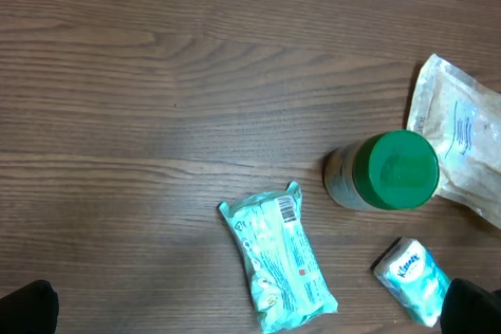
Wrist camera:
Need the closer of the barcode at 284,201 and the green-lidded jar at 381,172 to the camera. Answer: The green-lidded jar.
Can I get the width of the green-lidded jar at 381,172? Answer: 2.4 inches.
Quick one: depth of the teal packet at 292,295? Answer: 12.2 inches.
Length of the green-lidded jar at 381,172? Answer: 3.8 inches.
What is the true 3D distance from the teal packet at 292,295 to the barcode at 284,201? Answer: 3.4 inches.
